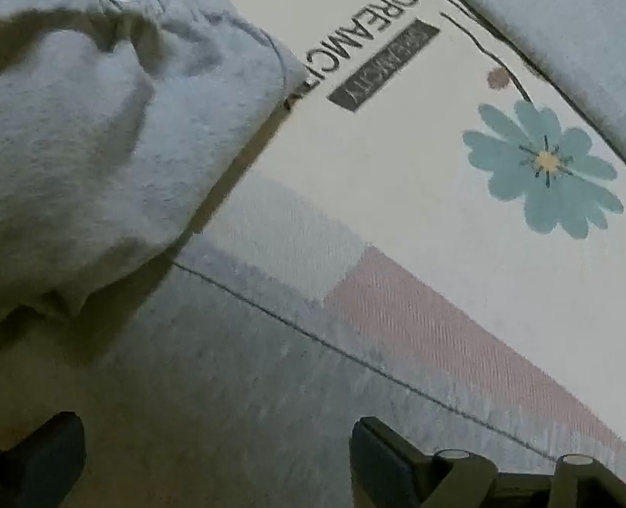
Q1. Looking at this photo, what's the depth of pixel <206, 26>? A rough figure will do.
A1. 207 mm

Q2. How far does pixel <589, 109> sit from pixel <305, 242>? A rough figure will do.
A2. 143 mm

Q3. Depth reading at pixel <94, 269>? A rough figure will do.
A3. 164 mm

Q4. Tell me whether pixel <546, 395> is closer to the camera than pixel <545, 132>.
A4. Yes

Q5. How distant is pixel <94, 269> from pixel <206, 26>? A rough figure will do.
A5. 107 mm

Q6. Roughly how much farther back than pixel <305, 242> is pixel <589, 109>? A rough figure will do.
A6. 32 mm

